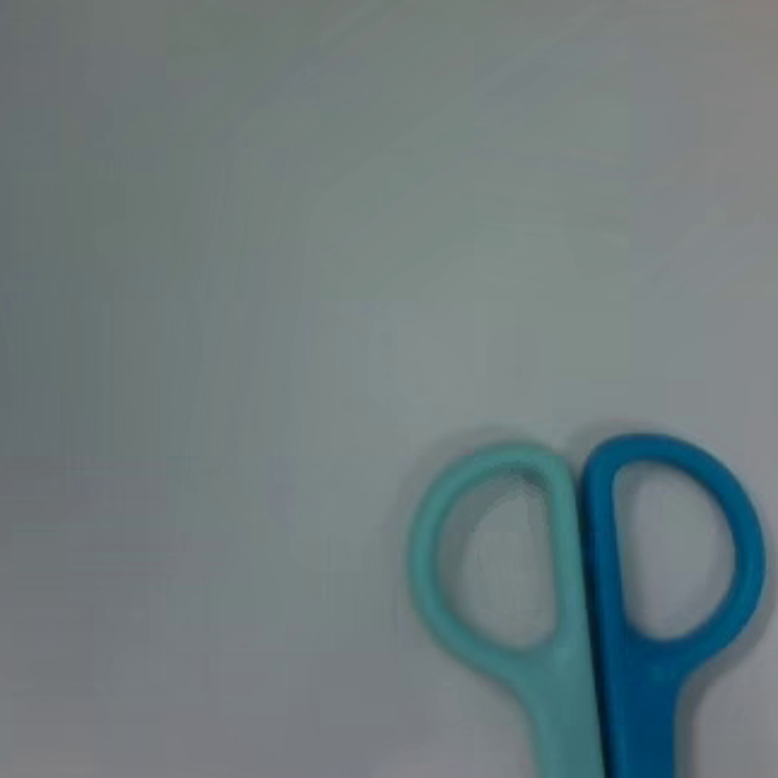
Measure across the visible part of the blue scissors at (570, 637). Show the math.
True size ≈ 4.4 cm
Edges: (434, 637), (733, 637)
Size in pixels = 733 − 434 = 299 px
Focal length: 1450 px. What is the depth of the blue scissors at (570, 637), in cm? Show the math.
Distance from the camera = focal length × true size ÷ size in pixels = 1450 × 4.4 ÷ 299 = 21.3 cm
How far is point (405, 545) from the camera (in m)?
0.221
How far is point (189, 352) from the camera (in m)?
0.228
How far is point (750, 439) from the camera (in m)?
0.224
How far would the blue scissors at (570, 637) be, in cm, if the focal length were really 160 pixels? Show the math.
Distance from the camera = focal length × true size ÷ size in pixels = 160 × 4.4 ÷ 299 = 2.4 cm
